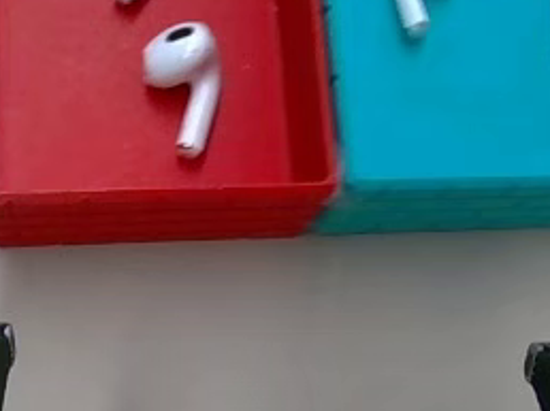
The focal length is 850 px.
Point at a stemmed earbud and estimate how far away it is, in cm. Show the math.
Position in the image: (180, 54)
Edges: (174, 27), (196, 157)
Size in pixels = sqrt((196 - 174)^2 + (157 - 27)^2) = 132 px
Actual size ≈ 3.1 cm
Distance = focal length * actual size / size in pixels = 850 * 3.1 / 132 = 20.0 cm
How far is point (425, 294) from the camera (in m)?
0.19
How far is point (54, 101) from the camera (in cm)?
19.3
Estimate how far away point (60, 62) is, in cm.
19.6
